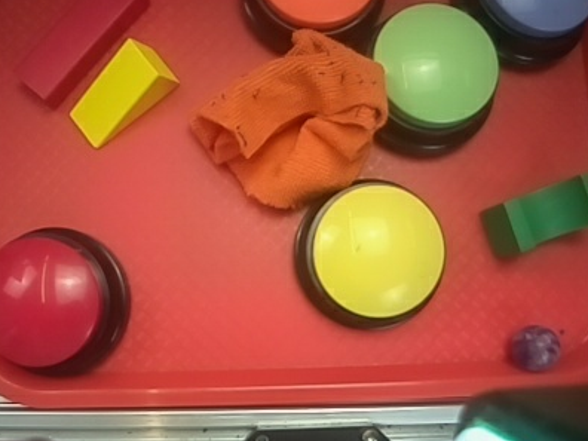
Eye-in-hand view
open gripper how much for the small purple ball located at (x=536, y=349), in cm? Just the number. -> 2.8
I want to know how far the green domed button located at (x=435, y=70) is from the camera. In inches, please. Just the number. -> 10.3
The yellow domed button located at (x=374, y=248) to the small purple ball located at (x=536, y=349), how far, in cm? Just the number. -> 11.1
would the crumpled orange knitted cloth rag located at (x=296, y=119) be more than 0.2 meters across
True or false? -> False
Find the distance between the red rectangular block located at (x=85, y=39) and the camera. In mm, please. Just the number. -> 283
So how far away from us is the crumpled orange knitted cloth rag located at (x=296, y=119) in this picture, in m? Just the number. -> 0.282
